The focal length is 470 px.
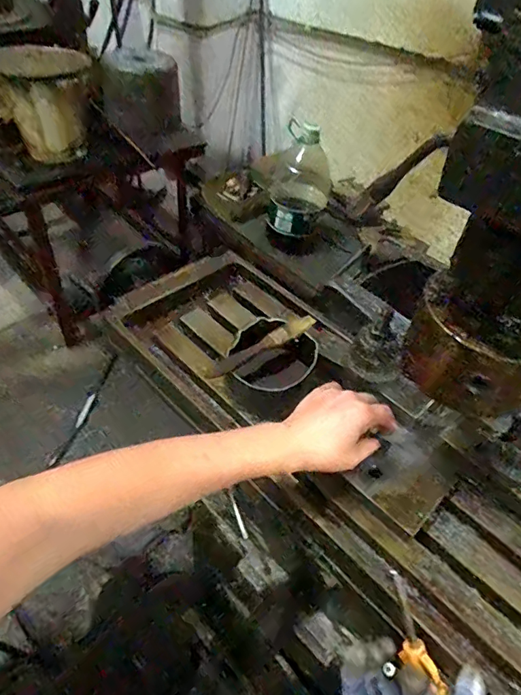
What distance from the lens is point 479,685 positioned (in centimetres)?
36.4

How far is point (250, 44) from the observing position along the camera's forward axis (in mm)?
1952

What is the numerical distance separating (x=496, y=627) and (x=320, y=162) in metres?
1.269

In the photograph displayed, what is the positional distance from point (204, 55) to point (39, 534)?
214.0 centimetres

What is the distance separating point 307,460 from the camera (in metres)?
0.424

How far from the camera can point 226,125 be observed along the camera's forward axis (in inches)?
87.16

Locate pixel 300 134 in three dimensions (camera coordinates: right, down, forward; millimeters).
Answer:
(117, -612, 1367)

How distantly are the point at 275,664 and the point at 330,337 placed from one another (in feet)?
1.313

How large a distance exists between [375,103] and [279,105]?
19.26 inches

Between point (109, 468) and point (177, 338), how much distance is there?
350 millimetres

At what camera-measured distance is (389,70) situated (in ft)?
5.327

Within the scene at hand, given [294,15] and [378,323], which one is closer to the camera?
[378,323]

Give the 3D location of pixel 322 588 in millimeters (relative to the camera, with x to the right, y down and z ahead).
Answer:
(76, 299, 589)

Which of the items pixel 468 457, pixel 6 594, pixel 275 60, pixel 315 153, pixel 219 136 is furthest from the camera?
pixel 219 136

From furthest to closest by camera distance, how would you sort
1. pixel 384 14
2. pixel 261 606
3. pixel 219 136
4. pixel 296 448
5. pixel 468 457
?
1. pixel 219 136
2. pixel 384 14
3. pixel 261 606
4. pixel 468 457
5. pixel 296 448

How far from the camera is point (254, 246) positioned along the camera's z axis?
150.5 cm

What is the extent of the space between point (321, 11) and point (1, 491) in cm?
193.7

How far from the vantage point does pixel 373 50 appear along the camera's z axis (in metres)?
1.627

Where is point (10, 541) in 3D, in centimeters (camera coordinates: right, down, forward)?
(-14.9, 11.6, 28.4)

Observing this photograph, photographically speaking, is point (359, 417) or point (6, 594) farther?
point (359, 417)

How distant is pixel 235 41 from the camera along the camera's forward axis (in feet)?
6.348

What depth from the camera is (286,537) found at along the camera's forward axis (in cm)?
60.1

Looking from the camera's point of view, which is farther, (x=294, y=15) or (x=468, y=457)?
(x=294, y=15)
